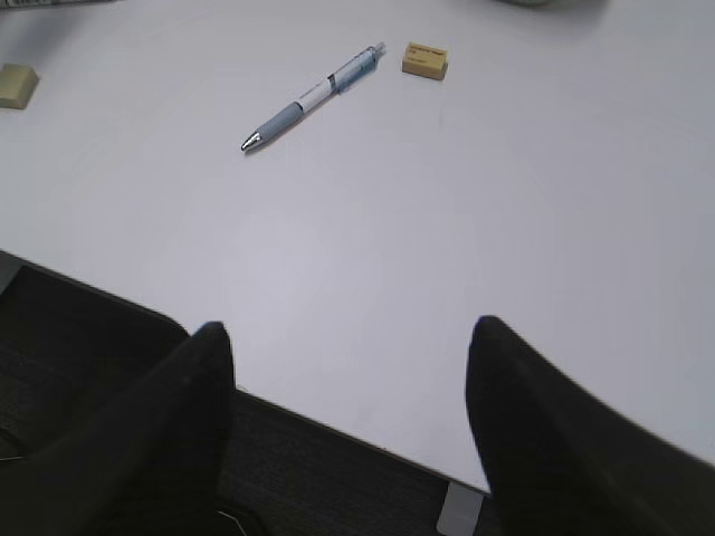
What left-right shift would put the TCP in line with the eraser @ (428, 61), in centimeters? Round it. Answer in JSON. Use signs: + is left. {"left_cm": -6}
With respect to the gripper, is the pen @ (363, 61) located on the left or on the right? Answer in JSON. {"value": "right"}
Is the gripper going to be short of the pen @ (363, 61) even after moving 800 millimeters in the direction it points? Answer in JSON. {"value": false}
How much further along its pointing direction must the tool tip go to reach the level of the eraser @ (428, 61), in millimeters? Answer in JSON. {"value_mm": 345}
